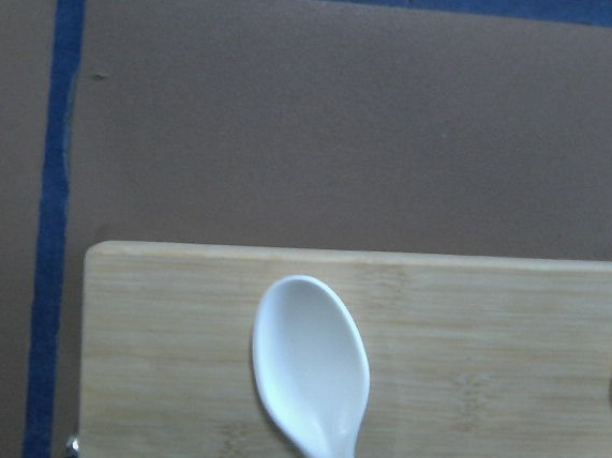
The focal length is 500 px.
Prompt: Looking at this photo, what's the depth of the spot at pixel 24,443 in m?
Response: 0.169 m.

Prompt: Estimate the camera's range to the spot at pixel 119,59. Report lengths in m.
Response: 0.164 m.

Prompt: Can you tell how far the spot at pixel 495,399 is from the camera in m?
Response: 0.159 m.

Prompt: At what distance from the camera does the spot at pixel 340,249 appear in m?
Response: 0.169 m.

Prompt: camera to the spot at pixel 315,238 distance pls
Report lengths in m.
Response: 0.169 m.

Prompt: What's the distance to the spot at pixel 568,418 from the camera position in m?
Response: 0.160 m.

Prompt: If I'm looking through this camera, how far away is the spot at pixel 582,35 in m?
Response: 0.169 m.

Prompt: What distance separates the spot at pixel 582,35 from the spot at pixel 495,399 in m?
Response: 0.125 m.

